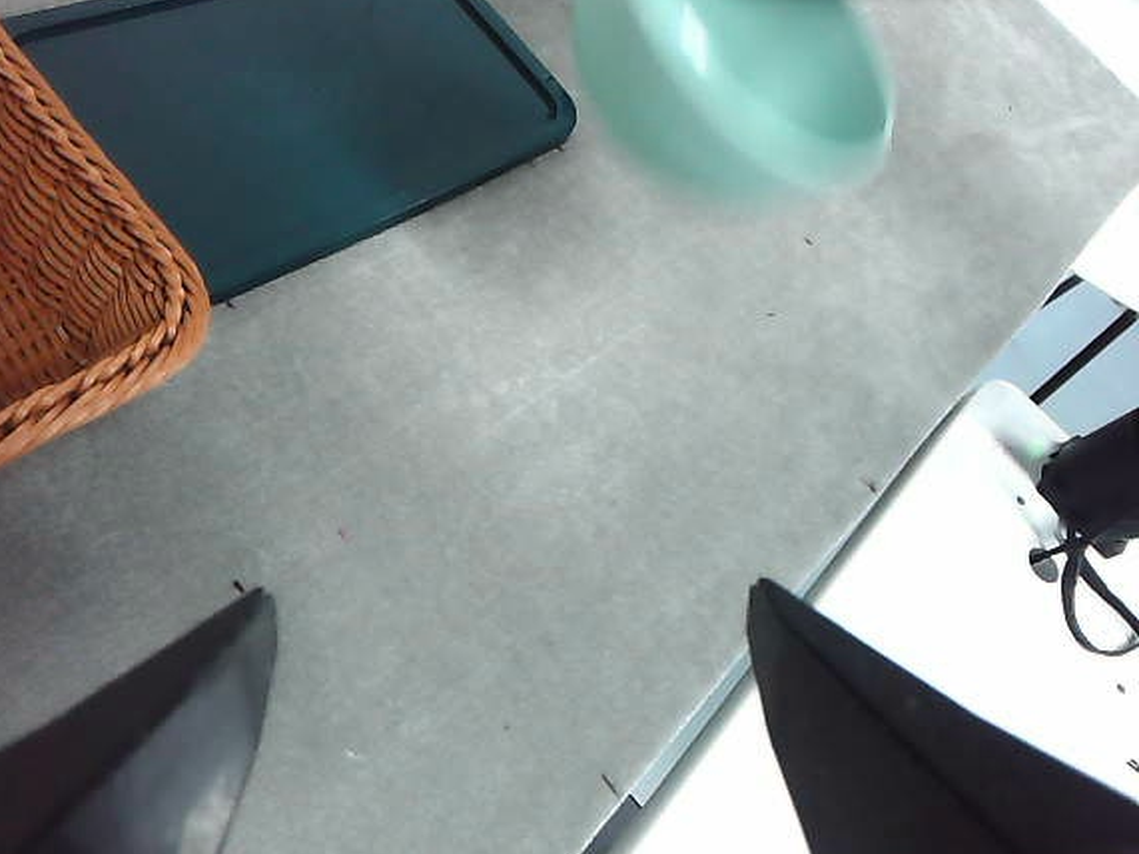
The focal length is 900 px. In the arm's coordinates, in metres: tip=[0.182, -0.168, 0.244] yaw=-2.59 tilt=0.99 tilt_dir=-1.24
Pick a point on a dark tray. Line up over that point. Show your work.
Dark tray: at (282, 104)
Going straight down, the gripper lands at: (304, 848)
Offset right in the picture ~ -0.055 m
Offset up in the picture ~ 0.321 m
Picture right, in the arm's axes = (cos(yaw), sin(yaw)) = (cos(-2.59), sin(-2.59)) = (-0.852, -0.524)
Picture up, in the arm's axes = (-sin(yaw), cos(yaw)) = (0.524, -0.852)
Move = offset right * picture right + offset up * picture up = -0.055 * (-0.852, -0.524) + 0.321 * (0.524, -0.852) = (0.215, -0.245) m
Goal = tip + move = (0.182, -0.168) + (0.215, -0.245) = (0.397, -0.413) m
Distance to move = sqrt(0.215**2 + (-0.245)**2) = 0.326 m
Already lined up (within 0.02 m)? 0.326 >= 0.02, so no
